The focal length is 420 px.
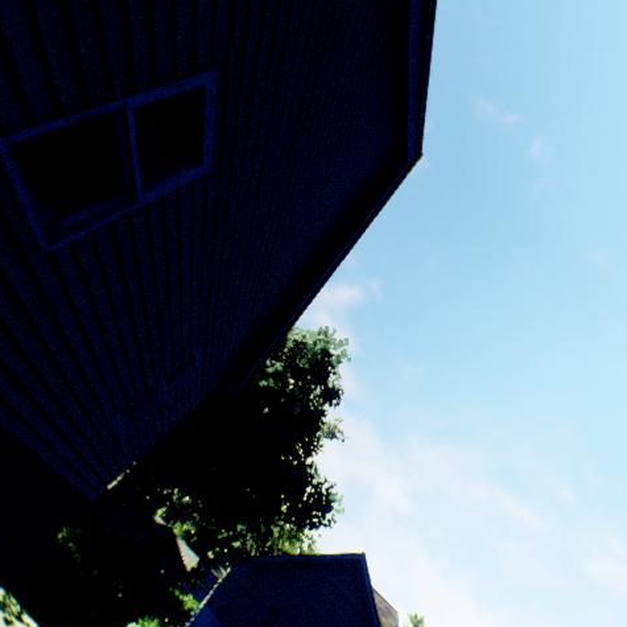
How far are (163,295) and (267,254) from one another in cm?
212

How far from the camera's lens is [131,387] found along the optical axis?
6296 millimetres

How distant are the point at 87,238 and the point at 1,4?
1759 mm

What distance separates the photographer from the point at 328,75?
4457 millimetres

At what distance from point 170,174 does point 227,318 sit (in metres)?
3.89

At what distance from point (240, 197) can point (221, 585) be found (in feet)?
133

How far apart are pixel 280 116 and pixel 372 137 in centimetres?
301

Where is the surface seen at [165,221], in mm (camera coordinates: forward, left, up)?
(4096, 1401, 904)

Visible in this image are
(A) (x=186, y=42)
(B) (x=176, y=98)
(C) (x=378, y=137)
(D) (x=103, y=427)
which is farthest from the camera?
(B) (x=176, y=98)

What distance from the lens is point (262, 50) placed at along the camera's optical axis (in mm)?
3419

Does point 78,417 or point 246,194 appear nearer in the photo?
point 246,194

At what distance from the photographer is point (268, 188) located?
524 cm

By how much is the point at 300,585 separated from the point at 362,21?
98.3 ft

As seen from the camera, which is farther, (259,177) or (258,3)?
(259,177)

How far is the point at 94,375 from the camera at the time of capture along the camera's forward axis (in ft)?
17.0

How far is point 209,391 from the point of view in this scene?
9.99m

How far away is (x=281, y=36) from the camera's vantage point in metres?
3.47

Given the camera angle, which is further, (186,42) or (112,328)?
(112,328)

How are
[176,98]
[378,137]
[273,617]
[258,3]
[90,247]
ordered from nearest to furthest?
[258,3] < [90,247] < [378,137] < [176,98] < [273,617]

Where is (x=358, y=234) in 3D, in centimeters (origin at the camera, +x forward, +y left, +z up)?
(889, -98, 173)

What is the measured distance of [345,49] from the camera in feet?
14.2

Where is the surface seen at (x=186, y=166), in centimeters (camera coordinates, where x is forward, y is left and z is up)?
(393, 117, 138)

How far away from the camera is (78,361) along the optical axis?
4692mm
